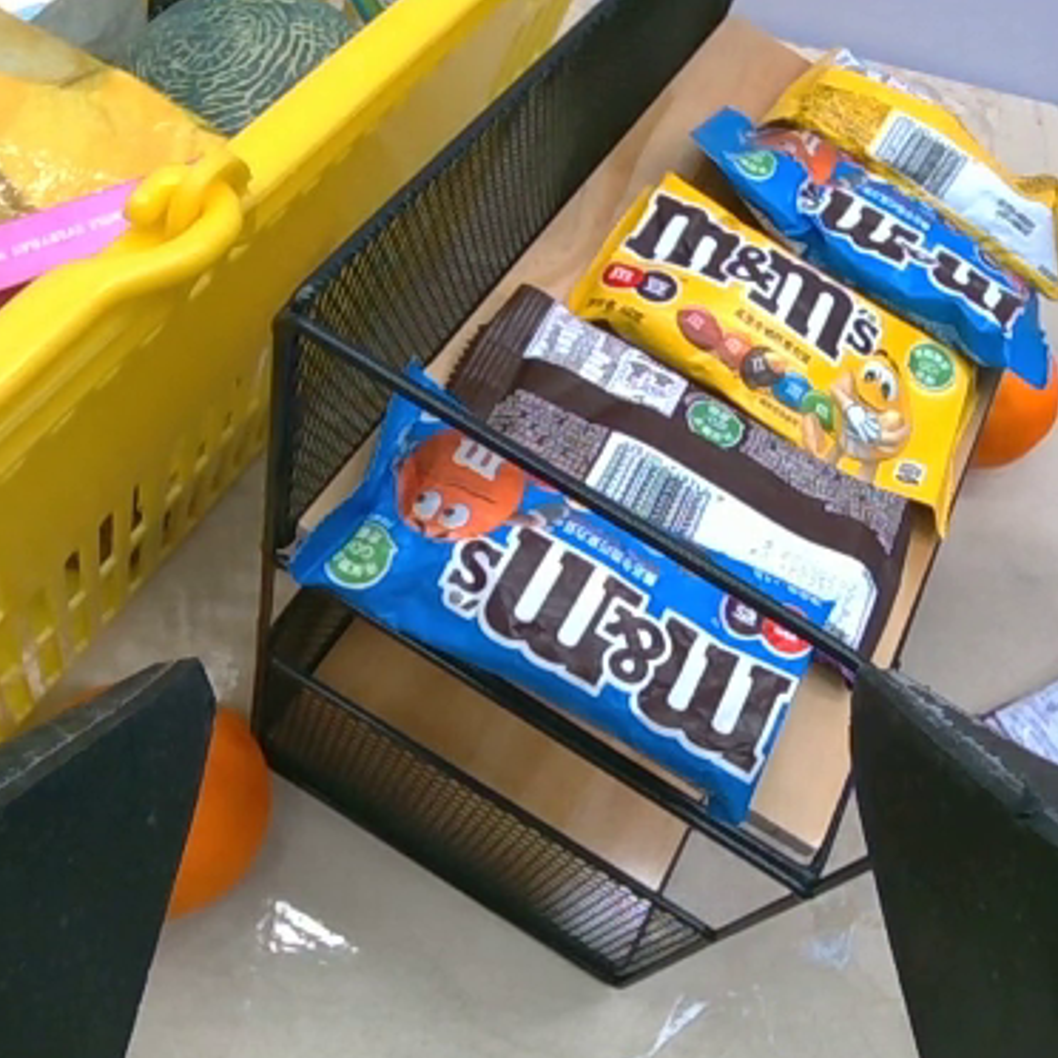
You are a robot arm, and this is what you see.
<question>Toward the orange located at (1019, 419): must the yellow packet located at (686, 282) shift left or right in the frame?</question>
<answer>right</answer>
<question>In the camera view, which way is the blue candy bag located at (843, 217) from the orange located at (1019, 419): left or right?</question>
<answer>left</answer>
<question>Assuming the blue candy bag located at (843, 217) stays put, should the orange located at (1019, 419) be carried down or up in the picture to reach it?</question>
<answer>up</answer>
<question>Imagine the robot picked up the orange located at (1019, 419) and placed it at the yellow packet. Would it have moved the object closer to the camera or farther from the camera?</question>
<answer>closer</answer>
<question>to bring the orange located at (1019, 419) to the blue candy bag located at (843, 217), closer to camera or farther from camera?</question>
<answer>closer</answer>
